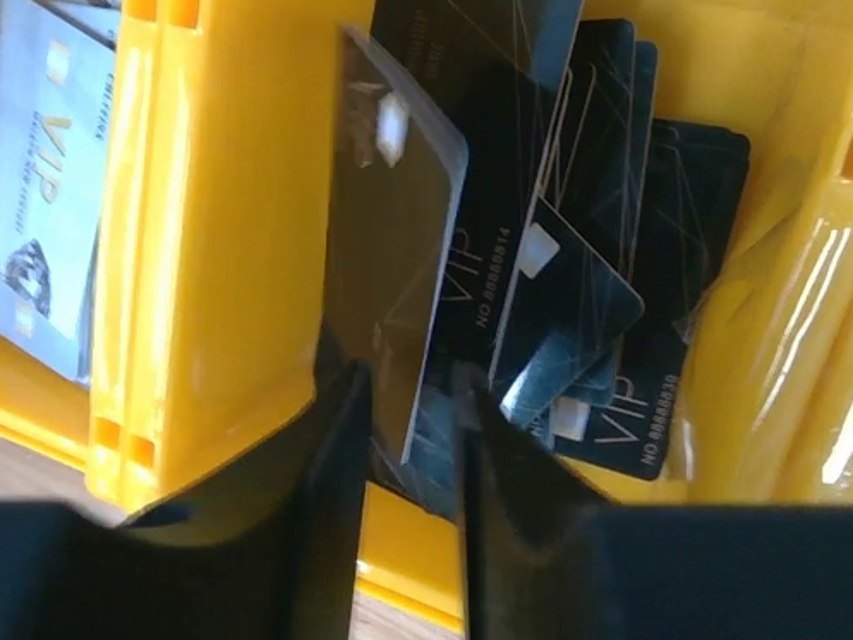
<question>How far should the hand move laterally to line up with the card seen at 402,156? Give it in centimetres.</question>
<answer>left: 0.3 cm</answer>
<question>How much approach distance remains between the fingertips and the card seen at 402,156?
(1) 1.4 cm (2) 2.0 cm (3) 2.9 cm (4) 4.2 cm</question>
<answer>4</answer>
